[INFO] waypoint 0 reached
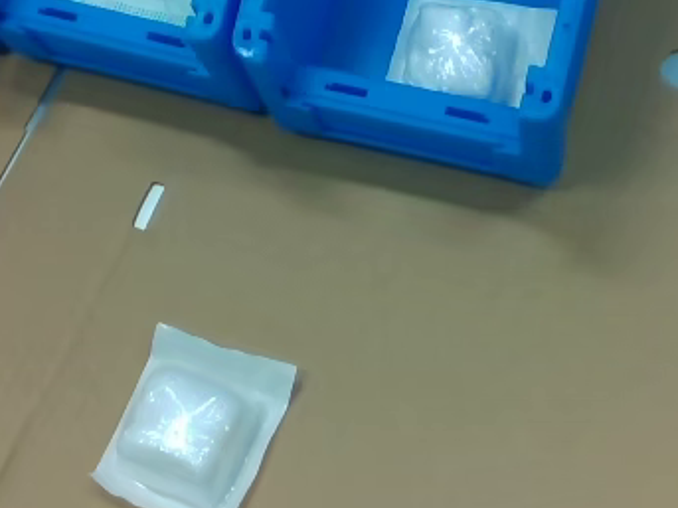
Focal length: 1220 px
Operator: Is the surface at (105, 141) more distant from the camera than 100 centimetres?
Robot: nope
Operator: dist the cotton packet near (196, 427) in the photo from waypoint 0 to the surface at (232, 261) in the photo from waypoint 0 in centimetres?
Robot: 9.9
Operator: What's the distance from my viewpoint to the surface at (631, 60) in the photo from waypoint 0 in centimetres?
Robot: 64.2
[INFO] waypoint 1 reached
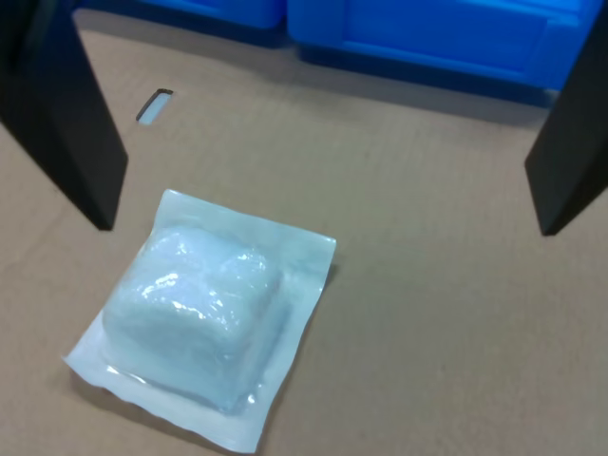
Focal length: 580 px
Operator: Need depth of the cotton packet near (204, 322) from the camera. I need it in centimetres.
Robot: 18.1
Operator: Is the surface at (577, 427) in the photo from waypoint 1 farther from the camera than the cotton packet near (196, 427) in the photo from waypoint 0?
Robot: nope
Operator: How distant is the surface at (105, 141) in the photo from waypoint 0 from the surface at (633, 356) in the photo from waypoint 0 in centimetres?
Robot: 29.5
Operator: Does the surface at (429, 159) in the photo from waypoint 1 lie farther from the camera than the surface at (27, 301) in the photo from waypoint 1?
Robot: yep
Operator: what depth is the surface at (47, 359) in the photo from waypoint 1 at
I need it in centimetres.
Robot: 20.2
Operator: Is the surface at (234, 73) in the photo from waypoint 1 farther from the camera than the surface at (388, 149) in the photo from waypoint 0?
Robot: nope
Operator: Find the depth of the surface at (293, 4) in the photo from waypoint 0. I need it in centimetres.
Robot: 58.1
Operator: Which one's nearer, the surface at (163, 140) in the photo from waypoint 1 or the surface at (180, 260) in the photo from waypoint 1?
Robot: surface at (180, 260) in the photo from waypoint 1
